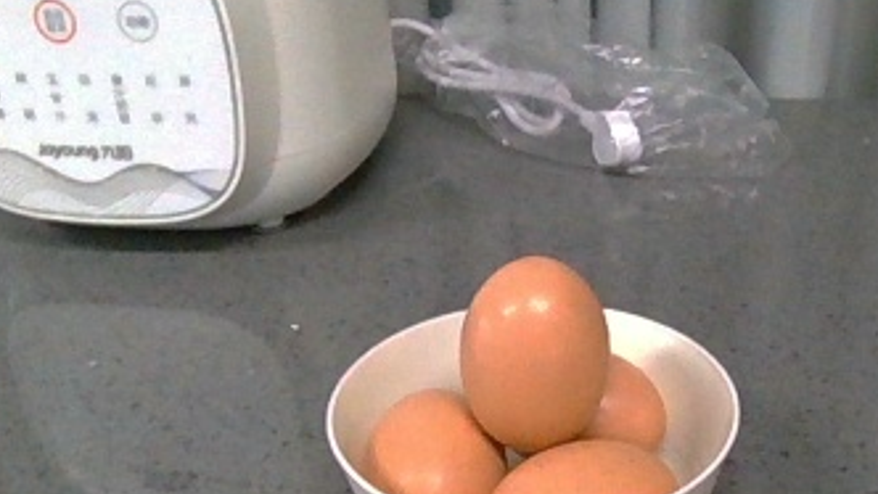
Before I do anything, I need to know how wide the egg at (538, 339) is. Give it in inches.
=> around 1.6 inches
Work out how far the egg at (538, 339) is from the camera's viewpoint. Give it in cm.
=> around 28.3 centimeters
